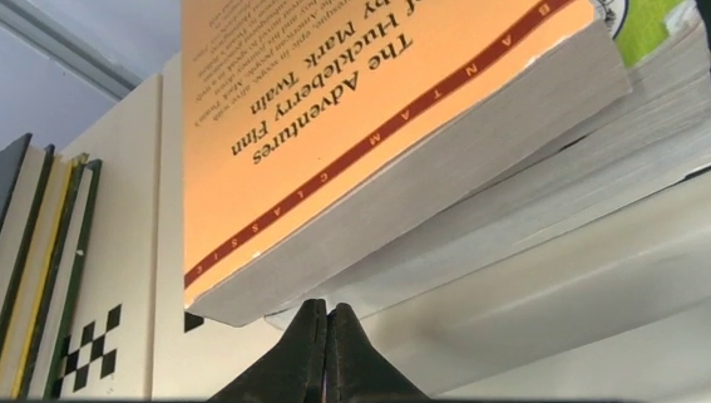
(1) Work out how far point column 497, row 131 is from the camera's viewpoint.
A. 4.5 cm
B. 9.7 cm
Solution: B. 9.7 cm
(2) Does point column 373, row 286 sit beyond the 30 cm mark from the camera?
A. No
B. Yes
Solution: A. No
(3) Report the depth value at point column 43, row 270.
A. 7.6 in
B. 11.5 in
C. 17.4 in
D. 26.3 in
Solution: B. 11.5 in
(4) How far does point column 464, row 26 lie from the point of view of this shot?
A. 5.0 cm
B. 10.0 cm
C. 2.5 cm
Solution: B. 10.0 cm
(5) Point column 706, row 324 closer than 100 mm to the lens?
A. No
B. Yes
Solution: A. No
